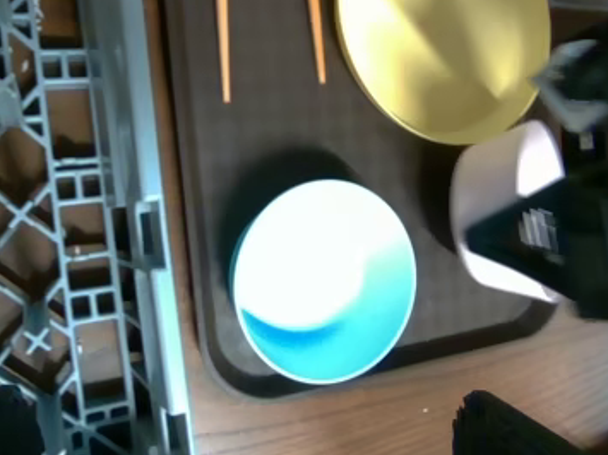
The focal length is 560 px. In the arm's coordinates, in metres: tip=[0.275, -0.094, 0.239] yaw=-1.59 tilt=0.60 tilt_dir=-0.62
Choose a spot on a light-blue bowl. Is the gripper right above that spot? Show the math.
Light-blue bowl: pixel (326, 255)
Spot straight below the gripper: (91, 292)
Error right in the picture ≈ 0.153 m
Error up in the picture ≈ 0.020 m
Picture right, in the arm's axes = (cos(yaw), sin(yaw)) = (cos(-1.59), sin(-1.59)) = (-0.019, -1.000)
Picture up, in the arm's axes = (-sin(yaw), cos(yaw)) = (1.000, -0.019)
Move = error right · picture right + error up · picture up = 0.153 · (-0.019, -1.000) + 0.020 · (1.000, -0.019) = (0.017, -0.153) m
Target = tip + move = (0.275, -0.094) + (0.017, -0.153) = (0.292, -0.247) m
Length of the move = √(0.017² + (-0.153)²) = 0.154 m
Lined up (within 0.02 m)? 0.154 ≥ 0.02, so no
